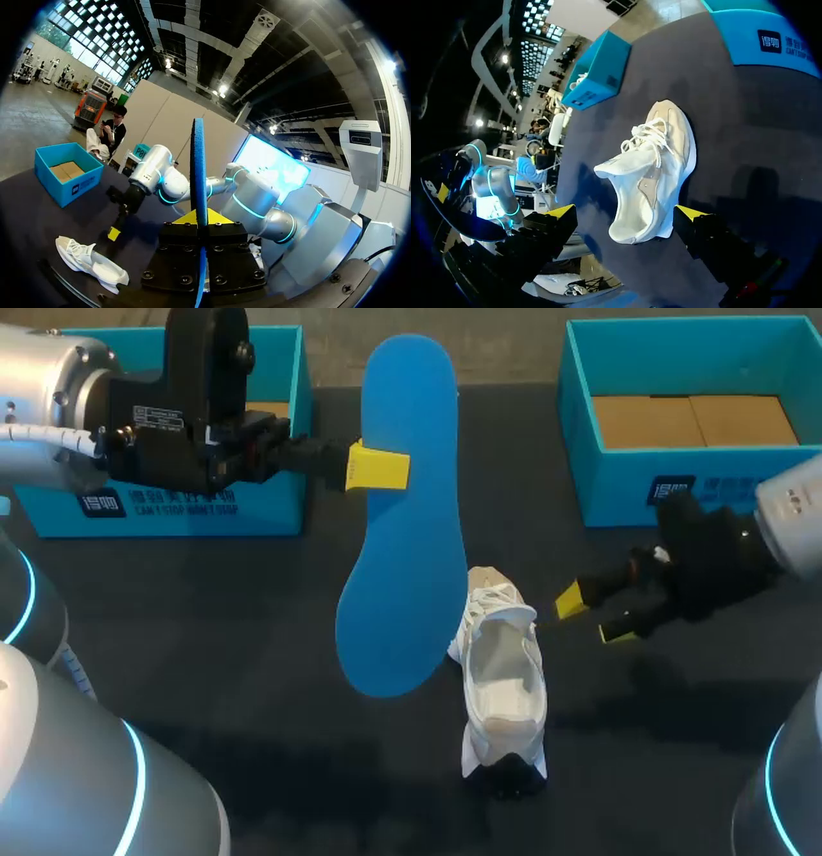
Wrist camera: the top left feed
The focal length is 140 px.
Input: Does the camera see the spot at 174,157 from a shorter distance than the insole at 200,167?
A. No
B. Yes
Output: A
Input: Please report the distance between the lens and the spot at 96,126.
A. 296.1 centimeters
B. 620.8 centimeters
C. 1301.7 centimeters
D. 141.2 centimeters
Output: A
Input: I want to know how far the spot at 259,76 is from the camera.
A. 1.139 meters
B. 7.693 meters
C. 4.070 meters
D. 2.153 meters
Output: C
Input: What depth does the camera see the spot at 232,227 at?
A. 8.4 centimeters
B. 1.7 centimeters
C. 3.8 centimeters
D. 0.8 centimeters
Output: A
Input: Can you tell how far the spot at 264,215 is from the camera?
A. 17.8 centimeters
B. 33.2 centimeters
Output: B
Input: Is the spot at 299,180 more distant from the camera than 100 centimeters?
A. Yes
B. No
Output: A
